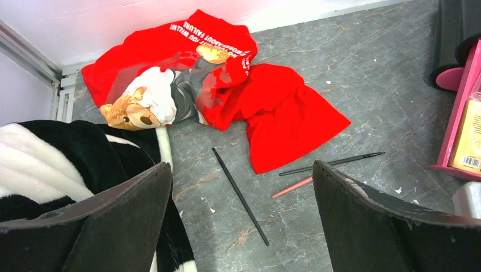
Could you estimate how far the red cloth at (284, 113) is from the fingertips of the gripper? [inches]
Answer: Roughly 10.6 inches
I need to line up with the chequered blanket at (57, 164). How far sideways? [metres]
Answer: 0.150 metres to the left
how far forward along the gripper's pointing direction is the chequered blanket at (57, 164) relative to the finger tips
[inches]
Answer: Roughly 1.1 inches
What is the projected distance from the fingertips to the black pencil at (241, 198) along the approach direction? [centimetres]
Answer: Roughly 7.7 centimetres
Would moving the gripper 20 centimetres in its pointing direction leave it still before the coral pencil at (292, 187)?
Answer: No
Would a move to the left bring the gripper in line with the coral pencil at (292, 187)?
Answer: No
